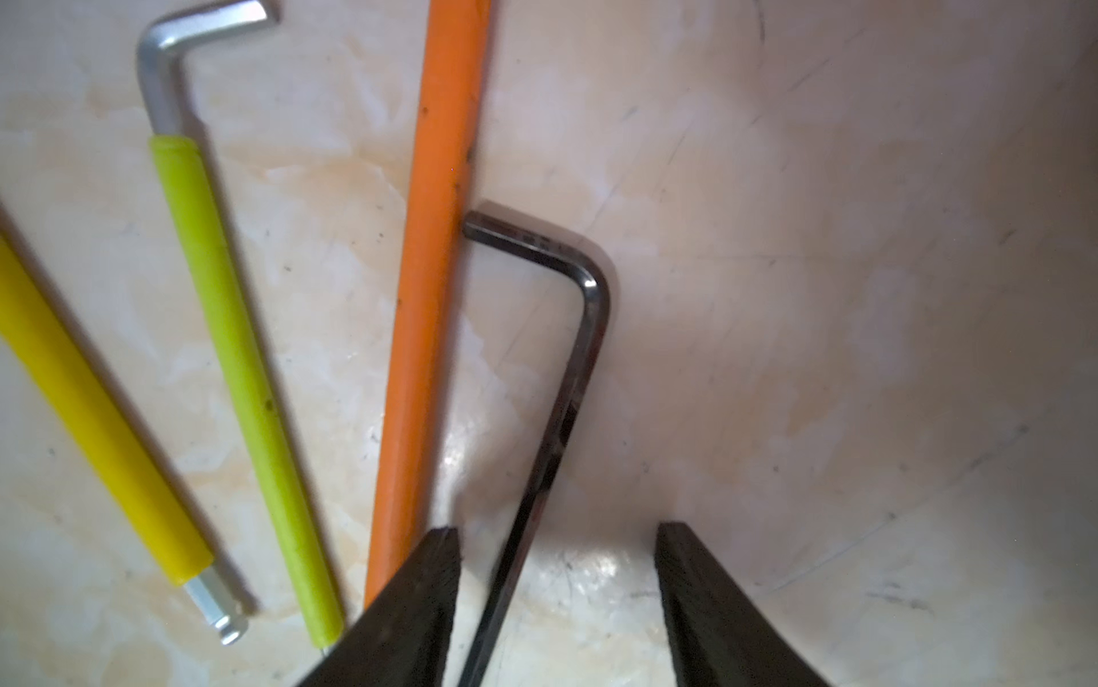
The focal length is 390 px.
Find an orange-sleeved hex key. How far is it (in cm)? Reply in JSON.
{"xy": [448, 87], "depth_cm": 7.8}
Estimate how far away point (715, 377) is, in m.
0.090
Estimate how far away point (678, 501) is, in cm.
9.5
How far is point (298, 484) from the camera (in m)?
0.099
